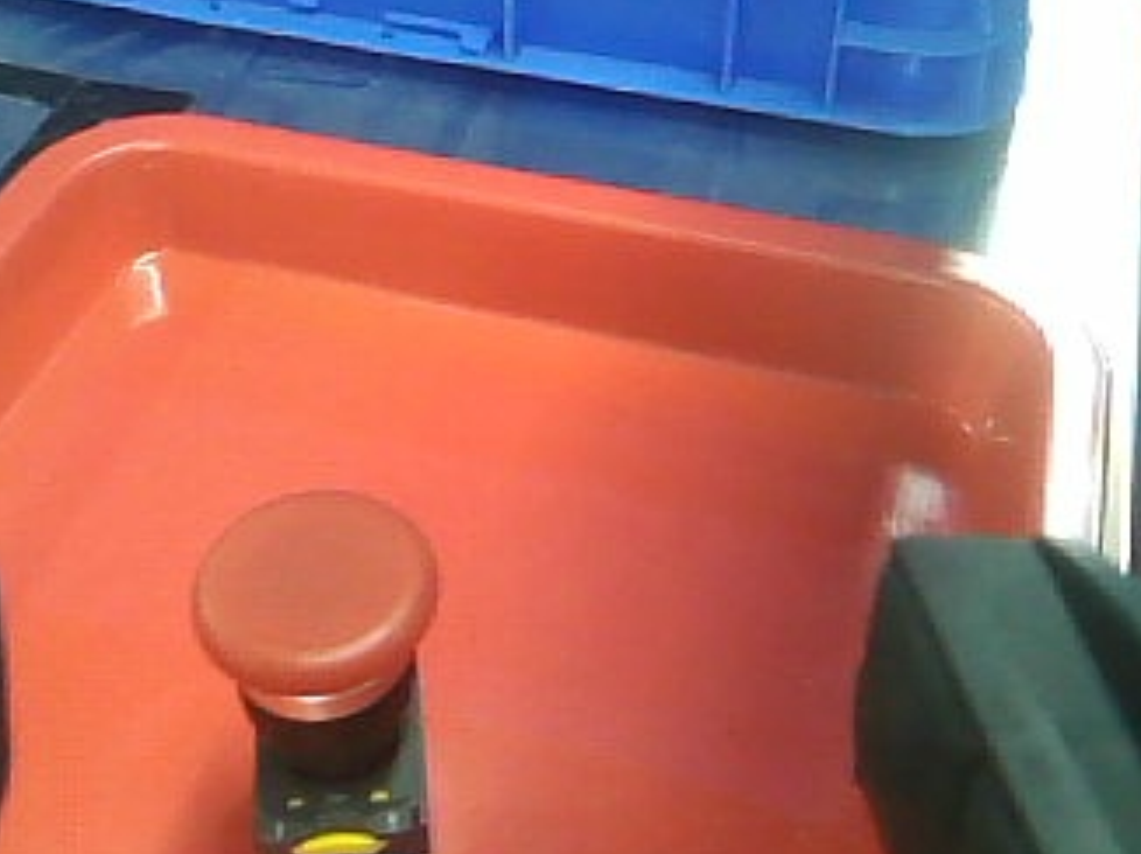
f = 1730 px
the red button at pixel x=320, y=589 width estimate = 36 millimeters
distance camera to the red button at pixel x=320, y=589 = 263 millimeters
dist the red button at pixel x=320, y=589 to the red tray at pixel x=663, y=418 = 151 millimeters
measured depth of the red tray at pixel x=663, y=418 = 397 millimeters
